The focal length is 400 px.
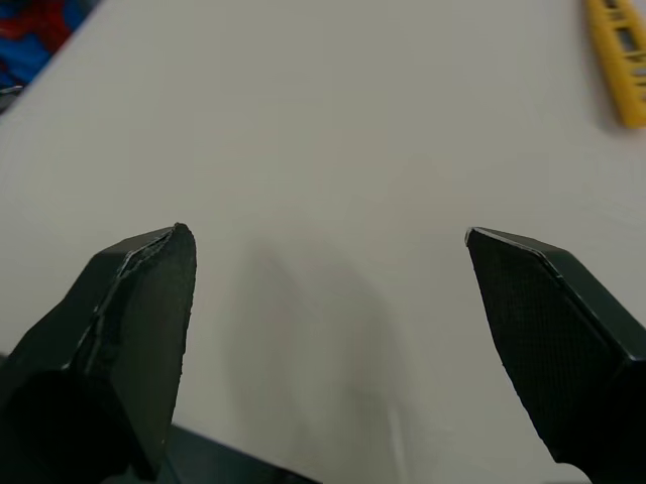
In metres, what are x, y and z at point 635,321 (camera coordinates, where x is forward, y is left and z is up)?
(0.059, -0.047, -0.013)

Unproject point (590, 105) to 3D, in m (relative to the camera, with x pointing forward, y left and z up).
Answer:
(0.164, -0.112, 0.056)

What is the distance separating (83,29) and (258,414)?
0.227 m

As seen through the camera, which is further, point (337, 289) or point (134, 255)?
point (337, 289)

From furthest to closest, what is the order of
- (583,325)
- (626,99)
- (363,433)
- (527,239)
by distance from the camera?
(626,99) > (363,433) > (527,239) > (583,325)

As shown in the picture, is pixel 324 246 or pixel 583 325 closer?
pixel 583 325

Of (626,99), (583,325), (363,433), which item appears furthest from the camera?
(626,99)

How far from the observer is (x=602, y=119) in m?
0.160

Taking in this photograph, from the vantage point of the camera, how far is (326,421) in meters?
0.125

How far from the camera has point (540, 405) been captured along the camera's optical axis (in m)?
0.070

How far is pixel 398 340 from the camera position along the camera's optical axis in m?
0.125

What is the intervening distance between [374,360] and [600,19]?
190 mm

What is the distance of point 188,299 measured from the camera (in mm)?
90

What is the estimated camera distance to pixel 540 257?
0.071m

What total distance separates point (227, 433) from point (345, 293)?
5.8cm

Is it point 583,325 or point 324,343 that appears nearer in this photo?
point 583,325

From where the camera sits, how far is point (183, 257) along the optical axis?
88 mm

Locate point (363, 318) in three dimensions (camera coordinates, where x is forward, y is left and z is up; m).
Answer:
(0.131, -0.014, -0.026)

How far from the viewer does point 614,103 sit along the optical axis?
6.43 inches

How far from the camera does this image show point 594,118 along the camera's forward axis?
161mm

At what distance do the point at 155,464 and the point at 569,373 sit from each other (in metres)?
0.070

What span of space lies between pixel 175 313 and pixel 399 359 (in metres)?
0.072

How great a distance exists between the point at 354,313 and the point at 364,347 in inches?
0.46
